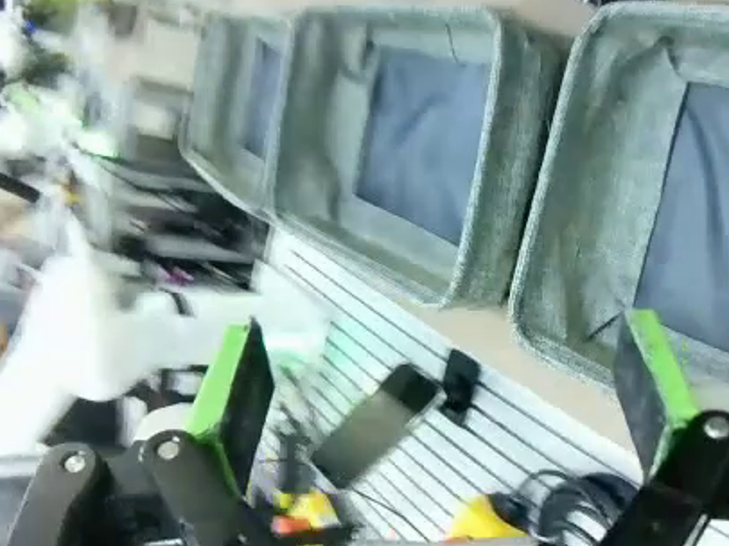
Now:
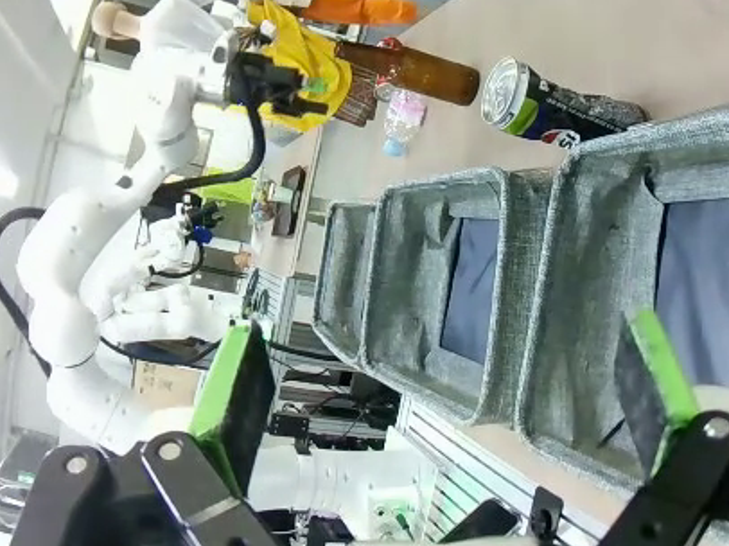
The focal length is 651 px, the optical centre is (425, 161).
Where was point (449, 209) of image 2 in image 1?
[373, 36]
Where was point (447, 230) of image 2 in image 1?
[368, 61]
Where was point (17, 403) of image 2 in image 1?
out of view
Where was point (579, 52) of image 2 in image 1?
out of view
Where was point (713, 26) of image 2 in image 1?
out of view
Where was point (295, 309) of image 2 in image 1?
[135, 116]
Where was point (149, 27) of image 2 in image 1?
out of view
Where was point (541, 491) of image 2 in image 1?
[449, 348]
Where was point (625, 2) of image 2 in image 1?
out of view
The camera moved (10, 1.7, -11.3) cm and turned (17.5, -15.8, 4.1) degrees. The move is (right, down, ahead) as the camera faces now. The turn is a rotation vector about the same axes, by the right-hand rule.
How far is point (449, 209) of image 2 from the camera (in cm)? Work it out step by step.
In image 1: (373, 36)
Lens distortion: small
Corrected for the turn = (373, 36) rotated by (-17.5, 15.8, -4.1) degrees = (553, 235)
Shift in x = 553 - 449 = 104 px
Pixels from centre = 553 - 425 = 128 px
Depth = (focal length × move right - pixels from centre × move ahead) / shift = (651 × 10 - 128 × (-11.3)) / 104 = (6510 - (-1446.4)) / 104 = 7956.4 / 104 = 76.5 cm
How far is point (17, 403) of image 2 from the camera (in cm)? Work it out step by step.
In image 1: out of view, so can't triangulate
Depth by eye ≈ 466.8 cm
